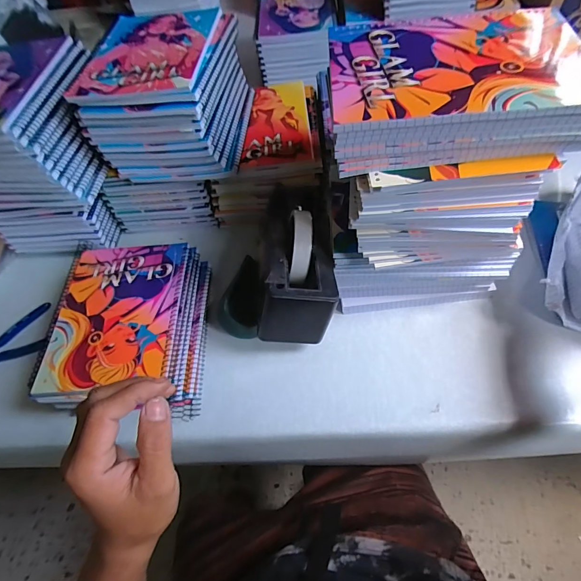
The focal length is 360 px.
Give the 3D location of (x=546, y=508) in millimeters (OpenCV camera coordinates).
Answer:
(722, 616, 992)

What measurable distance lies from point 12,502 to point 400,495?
4.244ft

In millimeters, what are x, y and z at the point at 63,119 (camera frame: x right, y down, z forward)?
(-279, -210, 456)

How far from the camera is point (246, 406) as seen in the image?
42.9cm

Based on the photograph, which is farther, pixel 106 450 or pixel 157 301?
pixel 157 301

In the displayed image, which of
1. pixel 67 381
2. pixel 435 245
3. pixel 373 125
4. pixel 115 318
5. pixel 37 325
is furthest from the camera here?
pixel 37 325

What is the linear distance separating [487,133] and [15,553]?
1554 mm

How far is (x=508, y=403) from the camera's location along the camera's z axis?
0.392 m

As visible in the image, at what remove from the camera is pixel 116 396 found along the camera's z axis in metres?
0.226

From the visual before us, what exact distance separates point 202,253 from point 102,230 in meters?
0.151

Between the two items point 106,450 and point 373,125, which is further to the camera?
point 373,125

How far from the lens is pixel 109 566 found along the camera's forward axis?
23.5 cm

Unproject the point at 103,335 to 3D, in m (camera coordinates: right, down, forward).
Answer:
(-0.215, 0.052, 0.420)

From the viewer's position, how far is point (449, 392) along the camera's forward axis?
0.411m

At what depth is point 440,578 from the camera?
1.169 ft

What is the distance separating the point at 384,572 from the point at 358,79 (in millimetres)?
468

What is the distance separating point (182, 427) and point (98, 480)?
19.8cm

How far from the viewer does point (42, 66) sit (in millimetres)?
458

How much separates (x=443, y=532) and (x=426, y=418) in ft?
0.440

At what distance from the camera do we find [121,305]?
444 millimetres

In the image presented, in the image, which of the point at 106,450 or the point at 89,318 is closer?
the point at 106,450

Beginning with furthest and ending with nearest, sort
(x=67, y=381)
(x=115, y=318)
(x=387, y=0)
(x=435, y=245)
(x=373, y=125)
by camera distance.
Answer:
(x=387, y=0)
(x=115, y=318)
(x=67, y=381)
(x=435, y=245)
(x=373, y=125)

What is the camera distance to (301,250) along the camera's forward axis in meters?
0.388
